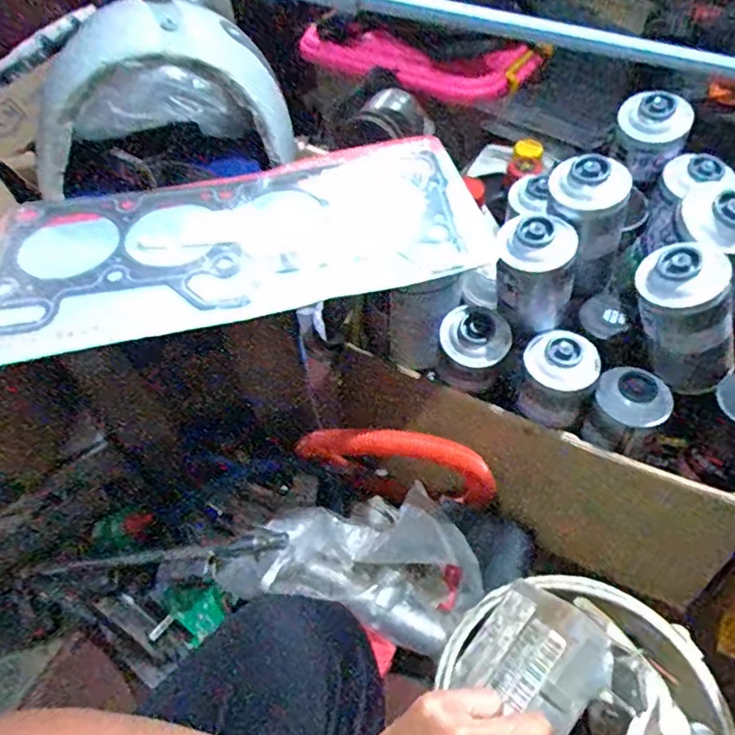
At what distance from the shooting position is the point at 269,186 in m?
0.493

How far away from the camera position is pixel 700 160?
0.522 meters

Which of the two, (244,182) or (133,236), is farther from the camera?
(244,182)

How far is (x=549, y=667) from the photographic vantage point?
0.325 meters

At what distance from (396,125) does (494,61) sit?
267 millimetres

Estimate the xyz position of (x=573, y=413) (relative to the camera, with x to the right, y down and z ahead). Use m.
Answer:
(0.184, 0.040, 0.524)

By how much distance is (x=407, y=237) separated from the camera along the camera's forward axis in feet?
1.445

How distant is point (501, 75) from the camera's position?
2.545 feet

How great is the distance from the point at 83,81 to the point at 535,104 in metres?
0.516

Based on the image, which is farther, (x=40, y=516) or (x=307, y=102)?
(x=307, y=102)

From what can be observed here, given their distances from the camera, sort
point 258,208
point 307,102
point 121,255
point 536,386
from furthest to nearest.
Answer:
point 307,102, point 536,386, point 258,208, point 121,255

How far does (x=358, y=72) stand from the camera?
0.878 meters

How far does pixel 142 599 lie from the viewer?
58.4 centimetres

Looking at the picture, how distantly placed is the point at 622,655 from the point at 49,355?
40.3 centimetres

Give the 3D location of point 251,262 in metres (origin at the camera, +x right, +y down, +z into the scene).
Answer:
(-0.086, -0.078, 0.435)

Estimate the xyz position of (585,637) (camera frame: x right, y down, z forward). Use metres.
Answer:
(0.120, 0.149, 0.328)

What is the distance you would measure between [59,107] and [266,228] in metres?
0.197

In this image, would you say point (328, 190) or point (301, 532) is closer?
point (328, 190)

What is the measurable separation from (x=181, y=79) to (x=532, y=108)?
44.7 cm

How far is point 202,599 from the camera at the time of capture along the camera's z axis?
0.556 meters

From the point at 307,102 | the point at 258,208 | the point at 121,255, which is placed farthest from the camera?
the point at 307,102

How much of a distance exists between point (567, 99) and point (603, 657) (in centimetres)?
61.8

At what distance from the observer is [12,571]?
22.46 inches
